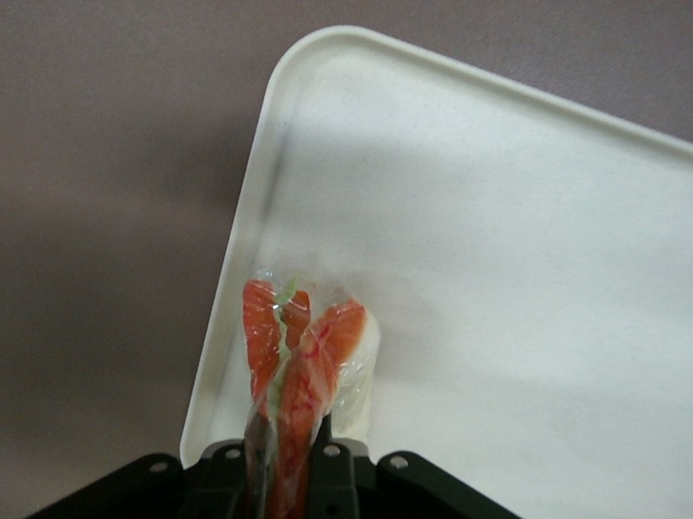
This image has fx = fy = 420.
[request] What's the 3D distance the sandwich at (305,344) to the tray at (520,216)?
(1) 11.4 cm
(2) 6.2 cm
[reply] 1
[request] What's the 3D distance pixel (458,191) to pixel (519,143)?
(1) 3.3 cm
(2) 5.3 cm
(3) 2.1 cm
(4) 8.5 cm
[reply] 1
[request] What's the 3D distance pixel (216,200) to pixel (154,389)?
(1) 3.3 cm
(2) 8.1 cm
(3) 5.2 cm
(4) 12.7 cm
[reply] 4
[request] What's the 3D distance pixel (80,214) to pixel (348,116)?
(1) 15.5 cm
(2) 3.7 cm
(3) 9.6 cm
(4) 6.0 cm
[reply] 1
[request] Pixel (458,191) further away than the sandwich at (305,344)?
(1) Yes
(2) No
[reply] 1
